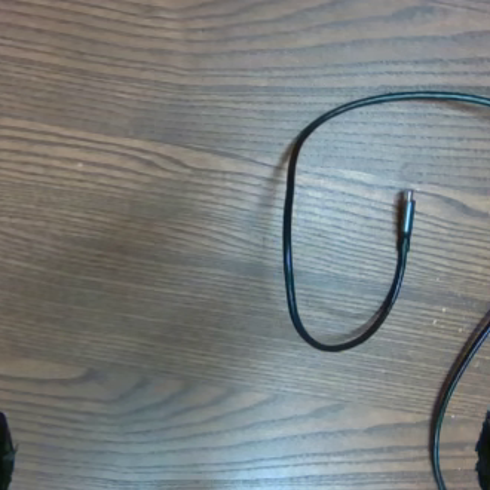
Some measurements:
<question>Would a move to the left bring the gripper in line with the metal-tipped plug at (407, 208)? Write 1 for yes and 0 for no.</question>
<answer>0</answer>
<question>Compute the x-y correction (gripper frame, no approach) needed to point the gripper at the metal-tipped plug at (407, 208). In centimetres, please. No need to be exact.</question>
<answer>right by 11 cm; down by 4 cm</answer>
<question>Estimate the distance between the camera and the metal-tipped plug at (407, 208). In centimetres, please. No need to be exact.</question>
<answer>around 33 cm</answer>
